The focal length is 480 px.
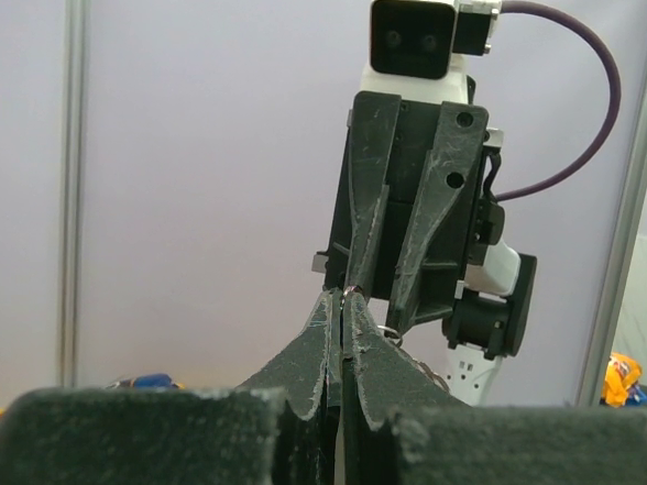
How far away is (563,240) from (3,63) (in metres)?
0.976

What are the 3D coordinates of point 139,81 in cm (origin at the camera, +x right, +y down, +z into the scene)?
(-35.0, -30.6, 92.2)

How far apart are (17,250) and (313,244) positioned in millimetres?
536

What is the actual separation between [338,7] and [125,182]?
52.3 cm

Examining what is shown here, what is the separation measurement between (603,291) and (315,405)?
83.9 cm

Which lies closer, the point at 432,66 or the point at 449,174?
the point at 449,174

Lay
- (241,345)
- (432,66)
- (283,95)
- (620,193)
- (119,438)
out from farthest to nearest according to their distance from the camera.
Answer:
(241,345), (283,95), (620,193), (432,66), (119,438)

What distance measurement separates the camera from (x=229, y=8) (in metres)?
0.864

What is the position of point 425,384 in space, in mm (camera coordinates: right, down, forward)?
(17, 24, 79)

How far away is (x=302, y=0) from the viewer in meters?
0.833

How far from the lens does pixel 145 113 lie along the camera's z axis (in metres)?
0.928

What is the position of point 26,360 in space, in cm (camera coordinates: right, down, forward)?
(-57.4, 22.9, 94.0)

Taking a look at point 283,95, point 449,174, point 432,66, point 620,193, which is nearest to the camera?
point 449,174

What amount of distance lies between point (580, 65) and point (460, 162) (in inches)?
27.06

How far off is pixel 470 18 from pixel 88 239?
95.0 centimetres

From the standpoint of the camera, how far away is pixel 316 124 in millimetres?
856

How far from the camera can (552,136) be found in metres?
0.768

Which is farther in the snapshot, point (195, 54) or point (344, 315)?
point (195, 54)

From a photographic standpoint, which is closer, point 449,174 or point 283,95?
point 449,174

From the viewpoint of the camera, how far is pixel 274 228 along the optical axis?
2.953 ft

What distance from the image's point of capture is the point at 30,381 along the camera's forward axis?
957mm

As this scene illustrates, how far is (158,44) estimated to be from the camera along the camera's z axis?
0.903 m

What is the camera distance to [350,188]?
21.3 cm
